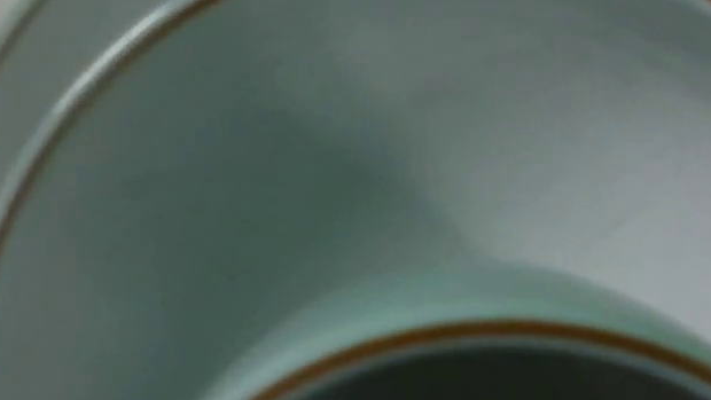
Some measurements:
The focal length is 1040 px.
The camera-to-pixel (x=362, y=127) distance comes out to 171 mm.
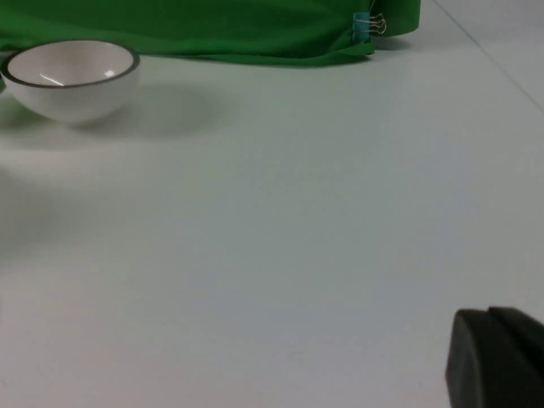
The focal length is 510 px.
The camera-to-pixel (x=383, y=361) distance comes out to 274 mm.
